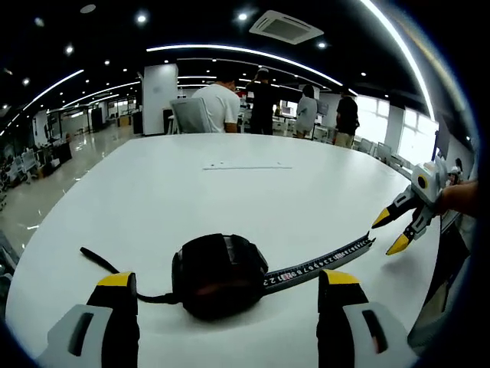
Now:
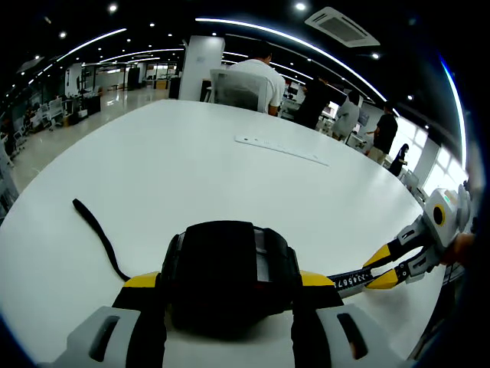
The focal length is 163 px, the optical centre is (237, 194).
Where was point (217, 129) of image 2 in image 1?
[186, 160]
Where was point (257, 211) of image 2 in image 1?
[236, 224]
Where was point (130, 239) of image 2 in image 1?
[139, 270]
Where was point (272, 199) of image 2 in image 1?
[247, 211]
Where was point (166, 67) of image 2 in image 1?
[126, 103]
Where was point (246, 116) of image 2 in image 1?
[209, 139]
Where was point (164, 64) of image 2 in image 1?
[123, 100]
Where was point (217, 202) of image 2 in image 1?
[201, 225]
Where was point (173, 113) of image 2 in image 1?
[144, 152]
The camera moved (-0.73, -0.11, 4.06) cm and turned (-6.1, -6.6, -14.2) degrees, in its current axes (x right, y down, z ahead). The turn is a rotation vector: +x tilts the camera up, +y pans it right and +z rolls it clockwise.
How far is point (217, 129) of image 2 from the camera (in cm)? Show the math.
Same point in image 1: (186, 160)
Lens distortion: small
Without the rotation = (186, 160) rotated by (6.1, 6.6, 14.2) degrees = (217, 133)
Shift in y = 133 - 129 = 4 px, too small to triangulate
Estimated depth: about 40.6 cm
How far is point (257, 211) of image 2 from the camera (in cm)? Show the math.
Same point in image 1: (236, 224)
Lens distortion: small
Without the rotation = (236, 224) rotated by (6.1, 6.6, 14.2) degrees = (249, 208)
Shift in x = 249 - 257 = -8 px, too small to triangulate
Estimated depth: about 20.5 cm
